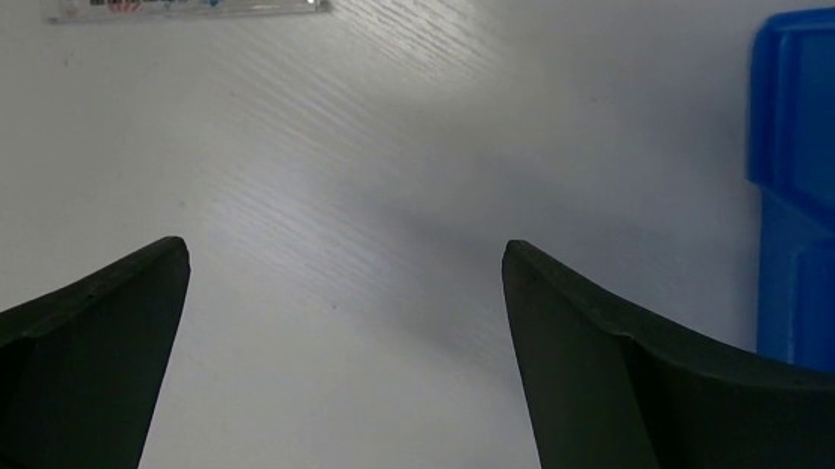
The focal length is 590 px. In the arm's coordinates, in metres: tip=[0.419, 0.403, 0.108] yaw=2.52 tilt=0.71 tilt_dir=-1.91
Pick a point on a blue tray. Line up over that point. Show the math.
Blue tray: pixel (793, 67)
Where the gripper would land: (404, 183)
Gap right in the picture ≈ 0.119 m
Gap up in the picture ≈ 0.046 m
Picture right, in the arm's axes = (cos(yaw), sin(yaw)) = (cos(2.52), sin(2.52)) = (-0.813, 0.582)
Picture up, in the arm's axes = (-sin(yaw), cos(yaw)) = (-0.582, -0.813)
Move = gap right * picture right + gap up * picture up = 0.119 * (-0.813, 0.582) + 0.046 * (-0.582, -0.813) = (-0.124, 0.032) m
New position = tip + move = (0.419, 0.403) + (-0.124, 0.032) = (0.295, 0.435) m
Length of the move = sqrt((-0.124)^2 + 0.032^2) = 0.128 m
Lined up already (within 0.02 m)? 0.128 >= 0.02, so no
